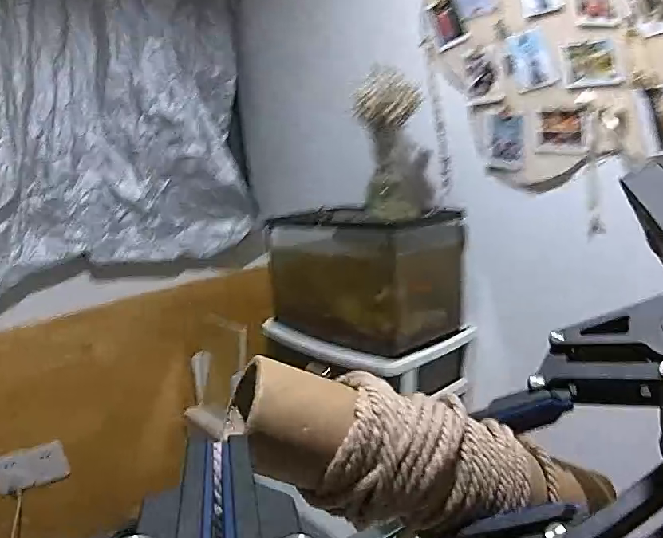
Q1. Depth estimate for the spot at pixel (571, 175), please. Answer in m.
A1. ~0.634 meters

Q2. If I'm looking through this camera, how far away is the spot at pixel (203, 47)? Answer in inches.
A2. ~42.3 inches

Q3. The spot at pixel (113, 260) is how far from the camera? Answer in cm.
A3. ~92.1 centimeters

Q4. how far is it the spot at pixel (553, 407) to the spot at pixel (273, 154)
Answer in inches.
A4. ~40.7 inches

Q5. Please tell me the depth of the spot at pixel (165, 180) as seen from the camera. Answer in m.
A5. ~1.002 meters

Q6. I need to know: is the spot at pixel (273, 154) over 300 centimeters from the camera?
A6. nope

